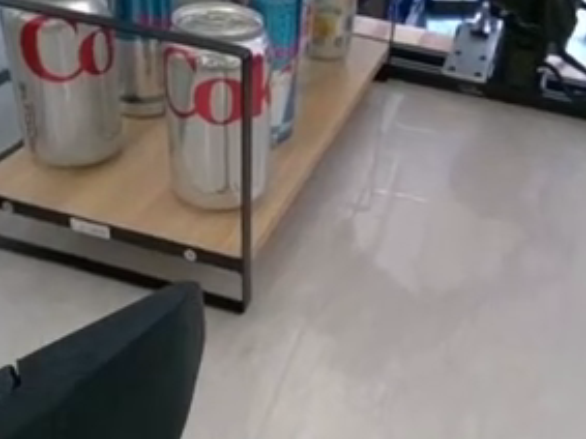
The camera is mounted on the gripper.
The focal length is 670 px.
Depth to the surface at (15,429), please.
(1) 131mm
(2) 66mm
(2)

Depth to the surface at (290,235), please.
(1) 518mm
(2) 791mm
(1)

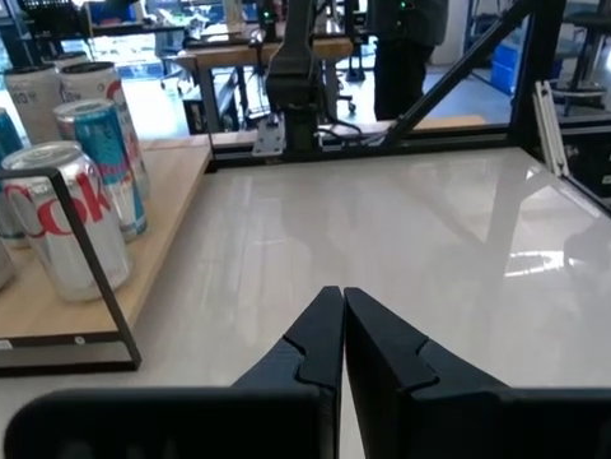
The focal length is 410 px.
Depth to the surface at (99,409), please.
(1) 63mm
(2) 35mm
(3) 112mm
(2)

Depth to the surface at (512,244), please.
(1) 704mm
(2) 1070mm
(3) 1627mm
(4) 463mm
(4)

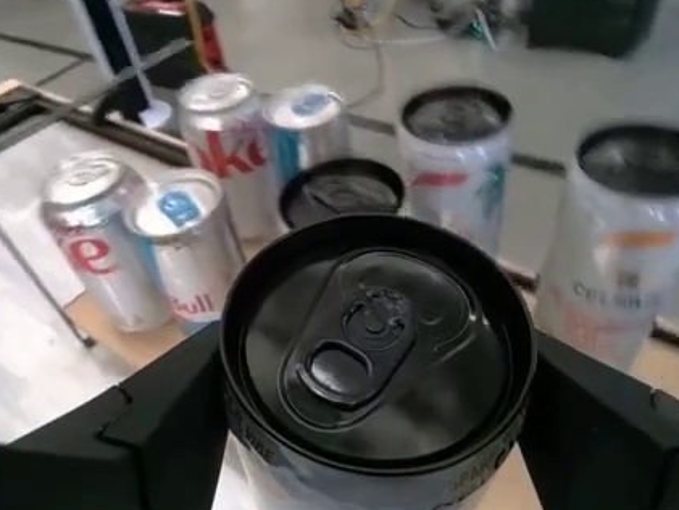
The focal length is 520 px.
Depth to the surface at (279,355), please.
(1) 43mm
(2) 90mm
(2)

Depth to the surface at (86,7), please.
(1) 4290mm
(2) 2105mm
(2)

